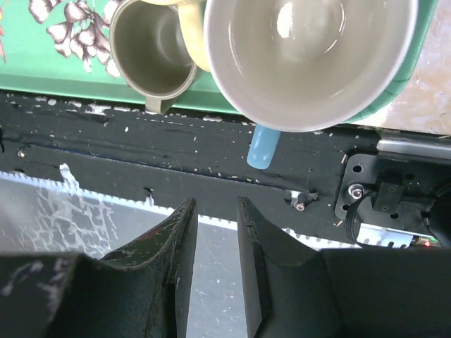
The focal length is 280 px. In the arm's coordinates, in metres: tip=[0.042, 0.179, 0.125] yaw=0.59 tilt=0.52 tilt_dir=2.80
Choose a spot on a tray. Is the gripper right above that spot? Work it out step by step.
Tray: at (46, 55)
Going straight down, the gripper lands at: (262, 138)
Gap right in the picture ~ -0.221 m
Gap up in the picture ~ 0.065 m
Picture right, in the arm's axes = (cos(yaw), sin(yaw)) = (cos(0.59), sin(0.59)) = (0.831, 0.556)
Picture up, in the arm's axes = (-sin(yaw), cos(yaw)) = (-0.556, 0.831)
Move = gap right * picture right + gap up * picture up = -0.221 * (0.831, 0.556) + 0.065 * (-0.556, 0.831) = (-0.220, -0.069) m
New position = tip + move = (0.042, 0.179) + (-0.220, -0.069) = (-0.178, 0.110) m
Length of the move = sqrt((-0.220)**2 + (-0.069)**2) = 0.231 m
Lined up (within 0.02 m)? 0.231 >= 0.02, so no
